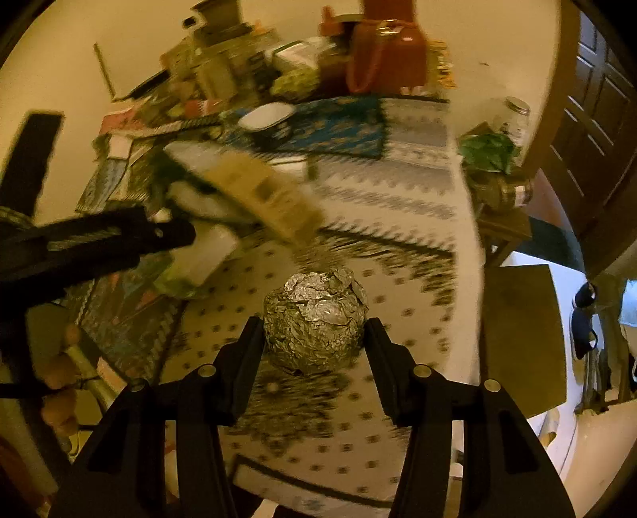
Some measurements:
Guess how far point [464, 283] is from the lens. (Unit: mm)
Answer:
~171 millimeters
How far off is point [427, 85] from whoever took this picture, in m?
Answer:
~0.216 meters
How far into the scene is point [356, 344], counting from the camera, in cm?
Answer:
~10.8 centimeters
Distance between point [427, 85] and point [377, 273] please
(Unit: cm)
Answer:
~24.7 centimeters
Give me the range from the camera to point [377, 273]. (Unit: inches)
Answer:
~7.3 inches
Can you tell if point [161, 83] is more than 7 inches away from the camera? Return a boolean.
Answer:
True
